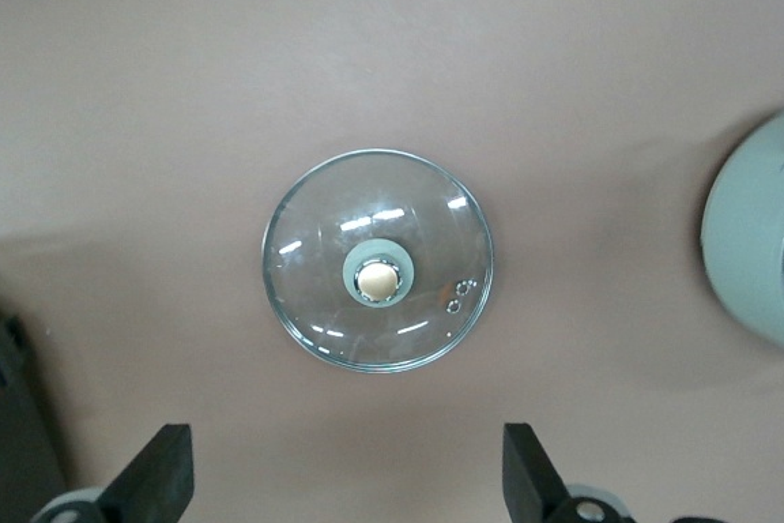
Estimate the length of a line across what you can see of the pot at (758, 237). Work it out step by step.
Actual size: about 19.1 cm
Edge pixels: (756, 128), (756, 333)
Apparent size = 333 - 128 = 205 px
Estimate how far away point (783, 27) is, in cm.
50.0
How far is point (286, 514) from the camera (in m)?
0.61
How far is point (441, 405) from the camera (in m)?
0.58
